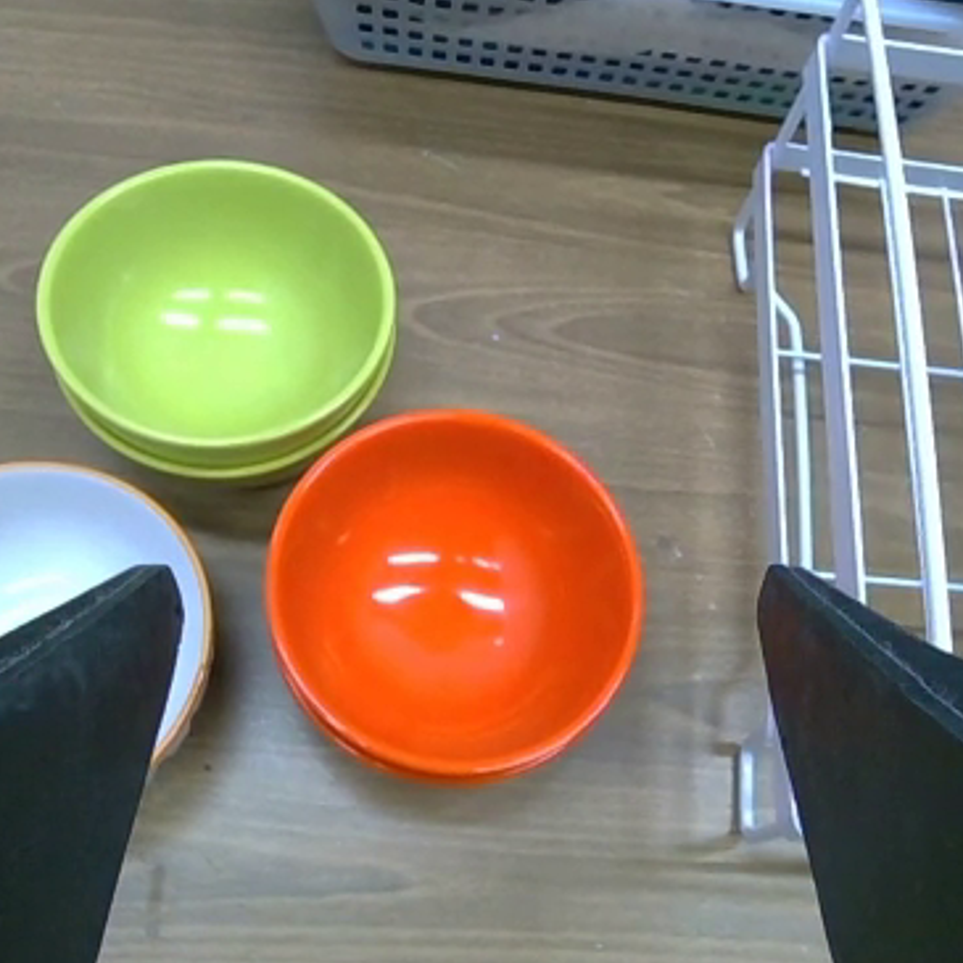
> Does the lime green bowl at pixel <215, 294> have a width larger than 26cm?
No
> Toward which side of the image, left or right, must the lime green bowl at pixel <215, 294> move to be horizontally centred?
Right
